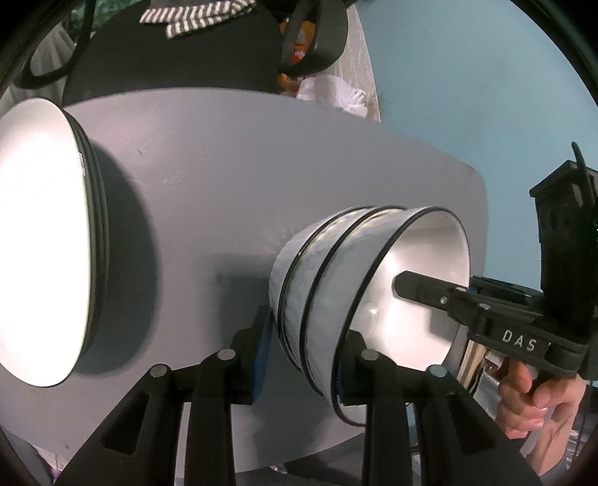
- Is the surface at (165, 250) more in the foreground than the surface at (305, 409)? (yes/no)
- yes
- From this vantage point, how far off is the surface at (308, 434)?
- roughly 18.5 cm
- The surface at (304, 257) — depth?
- roughly 11.5 cm
- The surface at (390, 311) is how far from the camera?
- roughly 15.6 cm
- Determine whether the surface at (226, 323) is located at a distance greater than 6 cm from the camera. (yes/no)
- yes
- Can you tell how far the surface at (287, 388) is from the camera?
- roughly 16.7 cm
